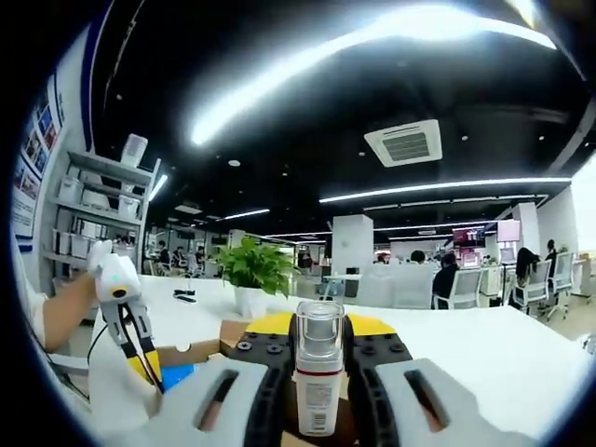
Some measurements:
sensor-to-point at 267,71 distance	1.45 metres
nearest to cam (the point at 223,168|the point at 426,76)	The point at 426,76
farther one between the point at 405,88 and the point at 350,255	The point at 350,255
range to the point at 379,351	0.07 metres
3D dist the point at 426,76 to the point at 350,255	4.60 metres
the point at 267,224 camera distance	5.33 metres
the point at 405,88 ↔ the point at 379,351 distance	2.29 metres
